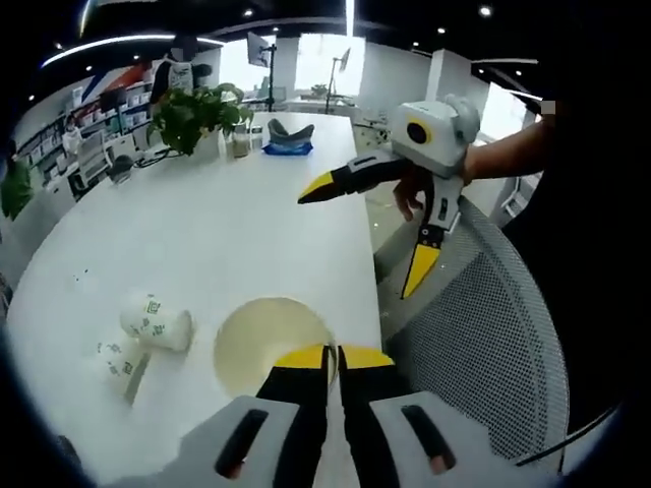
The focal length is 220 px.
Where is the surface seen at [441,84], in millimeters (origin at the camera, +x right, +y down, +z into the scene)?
(2417, -3437, 3240)

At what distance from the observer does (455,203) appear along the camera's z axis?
0.580 ft

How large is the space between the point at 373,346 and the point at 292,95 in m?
5.764

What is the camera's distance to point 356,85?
4265mm

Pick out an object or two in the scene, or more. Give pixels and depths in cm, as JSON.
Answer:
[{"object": "chair", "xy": [499, 337], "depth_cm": 15.7}]

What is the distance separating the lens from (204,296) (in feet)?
0.863

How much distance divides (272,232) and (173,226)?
0.741ft

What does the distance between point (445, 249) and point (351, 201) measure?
0.888ft

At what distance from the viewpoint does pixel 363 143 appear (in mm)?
3749

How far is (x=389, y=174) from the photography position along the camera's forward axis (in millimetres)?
230

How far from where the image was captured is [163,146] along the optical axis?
0.807 meters

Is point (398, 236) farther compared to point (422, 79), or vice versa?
point (422, 79)

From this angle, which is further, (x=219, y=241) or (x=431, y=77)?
(x=431, y=77)

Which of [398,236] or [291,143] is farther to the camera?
[291,143]

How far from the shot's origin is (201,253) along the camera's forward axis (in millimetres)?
323

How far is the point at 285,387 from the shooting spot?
67mm

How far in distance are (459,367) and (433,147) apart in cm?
24.0

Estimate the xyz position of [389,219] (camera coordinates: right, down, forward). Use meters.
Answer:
(0.545, -0.227, 1.943)
